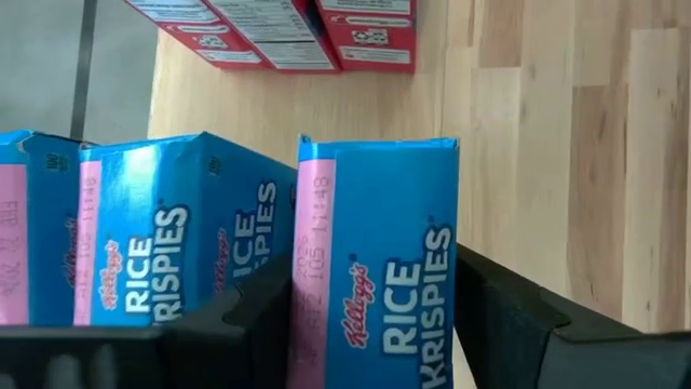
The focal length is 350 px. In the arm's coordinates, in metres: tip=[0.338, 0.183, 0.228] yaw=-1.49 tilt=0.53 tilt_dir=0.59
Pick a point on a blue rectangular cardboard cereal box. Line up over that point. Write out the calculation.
Blue rectangular cardboard cereal box: pixel (377, 269)
Where the gripper would land: (380, 258)
Gap right in the picture ≈ 0.007 m
Gap up in the picture ≈ 0.000 m
Picture right, in the arm's axes = (cos(yaw), sin(yaw)) = (cos(-1.49), sin(-1.49)) = (0.081, -0.997)
Picture up, in the arm's axes = (-sin(yaw), cos(yaw)) = (0.997, 0.081)
Move = gap right × picture right + gap up × picture up = 0.007 × (0.081, -0.997) + 0.000 × (0.997, 0.081) = (0.001, -0.007) m
Goal = tip + move = (0.338, 0.183) + (0.001, -0.007) = (0.339, 0.176) m
Distance to move = √(0.001² + (-0.007)²) = 0.007 m
Already lined up (within 0.02 m)? 0.007 < 0.02, so yes
